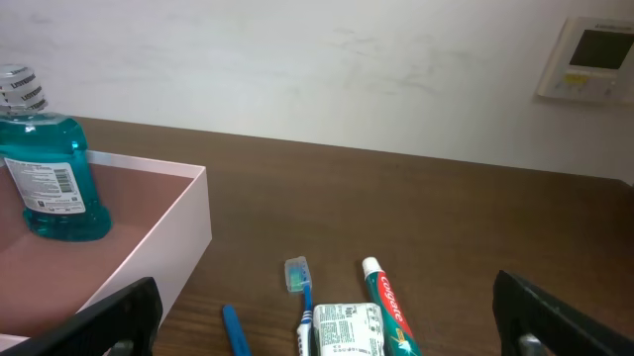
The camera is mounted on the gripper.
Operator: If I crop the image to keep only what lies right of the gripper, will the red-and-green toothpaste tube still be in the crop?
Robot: Yes
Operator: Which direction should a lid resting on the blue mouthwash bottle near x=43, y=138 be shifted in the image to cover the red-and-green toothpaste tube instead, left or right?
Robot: Right
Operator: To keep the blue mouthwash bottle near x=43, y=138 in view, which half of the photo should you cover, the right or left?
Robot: Right
